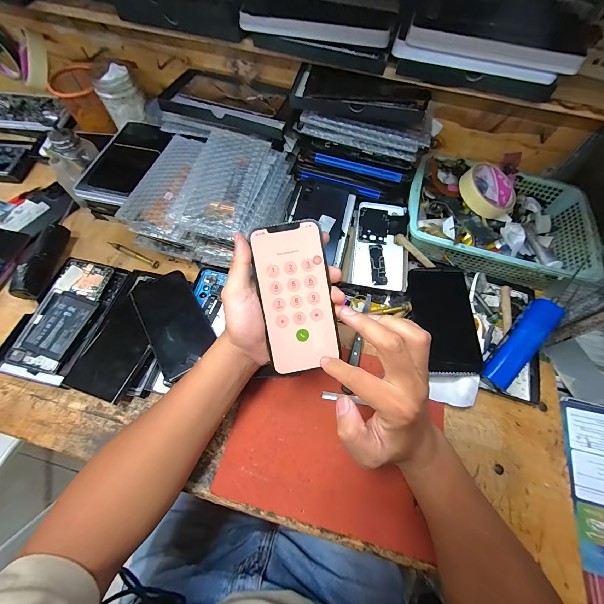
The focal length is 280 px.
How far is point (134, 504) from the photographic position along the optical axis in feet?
0.855

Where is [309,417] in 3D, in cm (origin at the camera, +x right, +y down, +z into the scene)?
(0.9, 14.5, 35.3)

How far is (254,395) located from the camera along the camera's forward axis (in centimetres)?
36.3

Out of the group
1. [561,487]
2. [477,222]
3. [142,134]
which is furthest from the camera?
[142,134]

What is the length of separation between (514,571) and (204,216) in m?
0.466

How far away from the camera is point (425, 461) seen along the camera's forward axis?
262mm

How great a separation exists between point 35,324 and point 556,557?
67.7 cm

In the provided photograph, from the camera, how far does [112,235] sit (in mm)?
470

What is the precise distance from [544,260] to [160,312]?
0.576m

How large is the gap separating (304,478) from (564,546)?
0.286 m

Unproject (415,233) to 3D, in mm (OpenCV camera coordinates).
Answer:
(165, -100, 408)

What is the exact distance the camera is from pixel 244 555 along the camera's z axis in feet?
1.356

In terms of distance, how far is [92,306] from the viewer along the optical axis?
393 millimetres

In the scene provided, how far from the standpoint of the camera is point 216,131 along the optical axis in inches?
16.46

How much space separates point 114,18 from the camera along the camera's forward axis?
385 millimetres

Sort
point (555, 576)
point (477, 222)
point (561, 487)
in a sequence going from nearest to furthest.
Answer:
point (555, 576) → point (561, 487) → point (477, 222)

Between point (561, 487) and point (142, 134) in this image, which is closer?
point (561, 487)

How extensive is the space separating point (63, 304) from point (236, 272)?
28.6cm

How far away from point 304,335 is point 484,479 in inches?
10.87

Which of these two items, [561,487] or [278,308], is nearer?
[278,308]

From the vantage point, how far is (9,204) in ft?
1.543

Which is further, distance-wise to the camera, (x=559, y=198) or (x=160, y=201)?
(x=559, y=198)

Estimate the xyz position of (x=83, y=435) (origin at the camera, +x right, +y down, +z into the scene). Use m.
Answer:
(-0.258, 0.158, 0.334)
